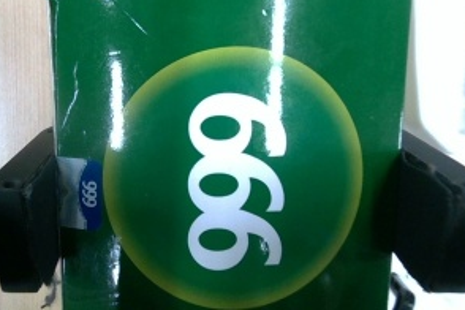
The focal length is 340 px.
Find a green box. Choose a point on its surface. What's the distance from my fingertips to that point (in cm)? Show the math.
Where the fingertips would meet: at (217, 146), depth ≈ 11.2 cm
Green box: at (230, 67), depth ≈ 7.1 cm
Ahead = object depth - fingertip depth = 7.1 - 11.2 = -4.1 cm
Right of the fingertips ≈ -0.1 cm
Down from the fingertips ≈ -1.9 cm
Distance = √(ahead² + right² + down²) = √((-4.1)² + (-0.1)² + (-1.9)²) = 4.5 cm
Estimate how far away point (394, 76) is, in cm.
7.5
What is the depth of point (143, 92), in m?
0.072
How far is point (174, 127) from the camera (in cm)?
7.2
